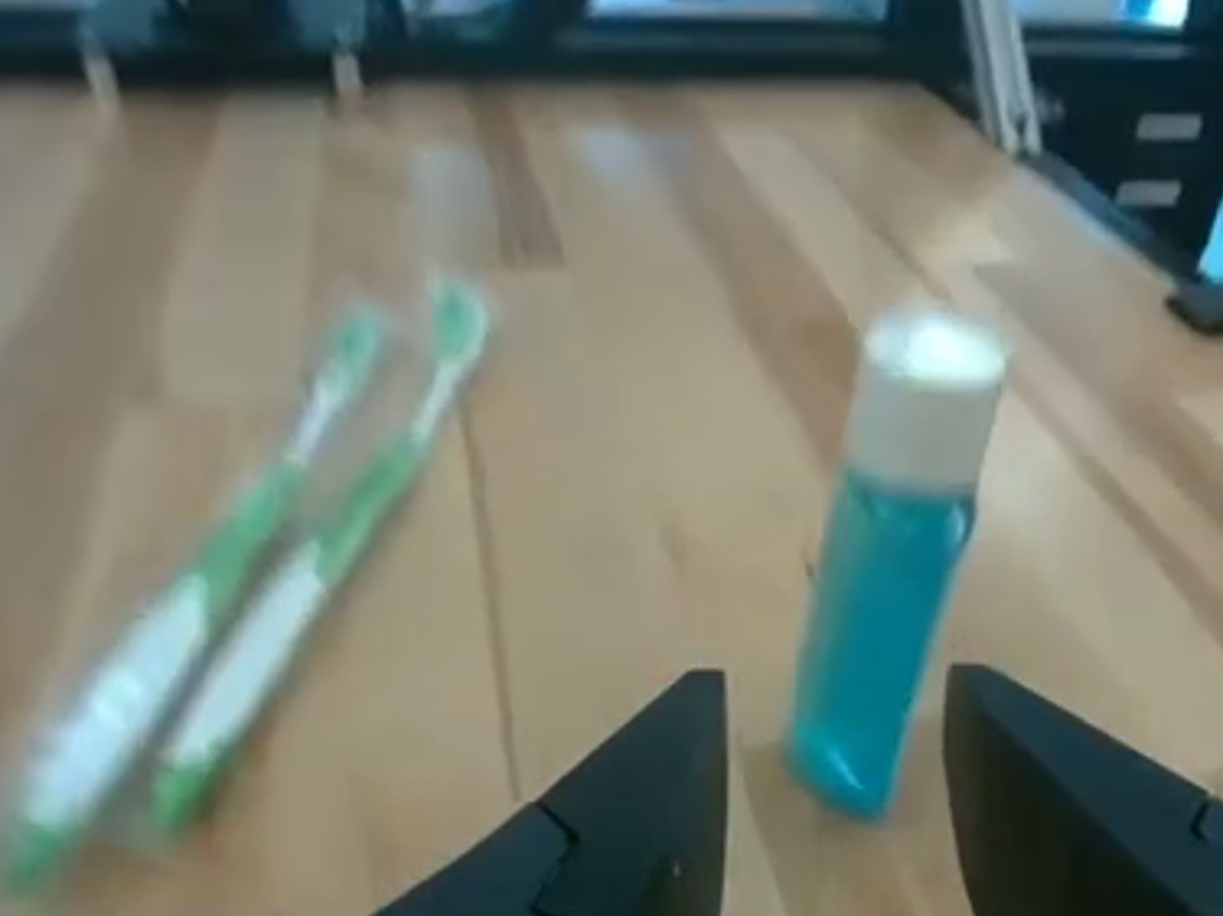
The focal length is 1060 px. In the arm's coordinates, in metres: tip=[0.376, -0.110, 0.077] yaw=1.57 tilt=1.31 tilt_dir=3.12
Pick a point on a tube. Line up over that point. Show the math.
Tube: at (882, 552)
Spot straight below the gripper: below the image
Offset right in the image: about 0.012 m
Offset up in the image: about 0.056 m
Image right, in the arm's axes = (cos(yaw), sin(yaw)) = (cos(1.57), sin(1.57)) = (0.001, 1.000)
Image up, in the arm's axes = (-sin(yaw), cos(yaw)) = (-1.000, 0.001)
Move = offset right * image right + offset up * image up = 0.012 * (0.001, 1.000) + 0.056 * (-1.000, 0.001) = (-0.056, 0.012) m
Goal = tip + move = (0.376, -0.110) + (-0.056, 0.012) = (0.320, -0.098) m
Distance to move = sqrt((-0.056)^2 + 0.012^2) = 0.057 m
Lined up to begin with (within 0.02 m)? 0.057 >= 0.02, so no
